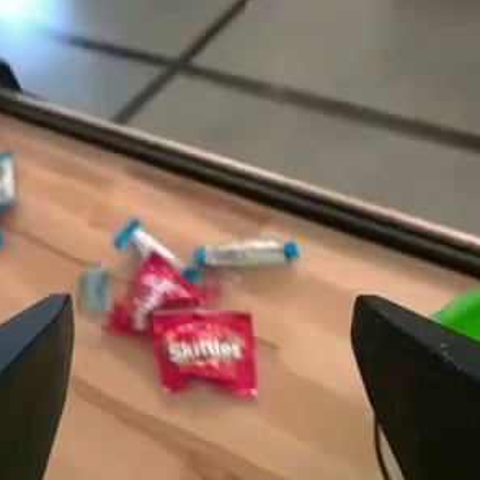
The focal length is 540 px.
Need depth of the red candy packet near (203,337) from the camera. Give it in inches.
About 16.6 inches.

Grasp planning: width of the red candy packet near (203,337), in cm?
About 7.7 centimetres.

